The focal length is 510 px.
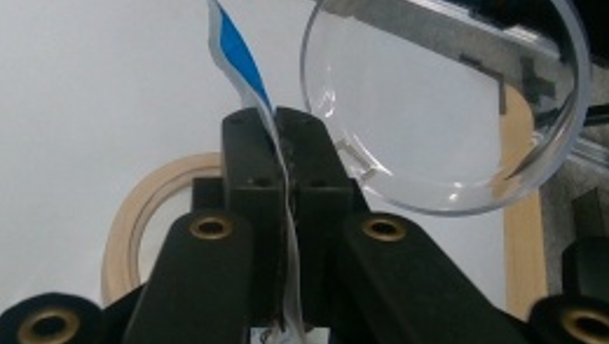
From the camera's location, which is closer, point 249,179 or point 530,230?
point 249,179

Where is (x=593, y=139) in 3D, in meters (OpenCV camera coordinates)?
(0.812, -0.094, 1.560)

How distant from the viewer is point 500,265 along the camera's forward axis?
325 mm

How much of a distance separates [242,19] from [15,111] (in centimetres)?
16.4

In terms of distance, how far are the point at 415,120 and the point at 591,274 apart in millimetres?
267

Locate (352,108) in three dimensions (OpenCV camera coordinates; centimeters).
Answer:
(1.5, -2.1, 17.1)

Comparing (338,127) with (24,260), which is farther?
(24,260)

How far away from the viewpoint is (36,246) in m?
0.22

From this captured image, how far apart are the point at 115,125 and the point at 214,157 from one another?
122 mm

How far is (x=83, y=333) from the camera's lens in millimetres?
58

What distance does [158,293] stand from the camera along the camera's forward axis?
0.06 m

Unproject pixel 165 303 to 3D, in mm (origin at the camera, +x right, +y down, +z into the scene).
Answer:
(-17, 16, 62)

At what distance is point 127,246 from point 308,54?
8.1 cm

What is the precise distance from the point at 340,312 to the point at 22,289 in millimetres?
186

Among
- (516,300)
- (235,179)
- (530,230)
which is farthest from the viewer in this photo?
(530,230)

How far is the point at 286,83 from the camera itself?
1.095ft

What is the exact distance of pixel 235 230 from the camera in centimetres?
7.8

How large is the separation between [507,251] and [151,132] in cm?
22.9

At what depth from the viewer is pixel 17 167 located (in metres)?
0.24

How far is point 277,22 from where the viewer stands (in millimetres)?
359

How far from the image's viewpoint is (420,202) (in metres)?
0.16

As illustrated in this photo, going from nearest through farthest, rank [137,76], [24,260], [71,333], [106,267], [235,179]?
[71,333], [235,179], [106,267], [24,260], [137,76]

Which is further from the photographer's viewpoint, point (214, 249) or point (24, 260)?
point (24, 260)
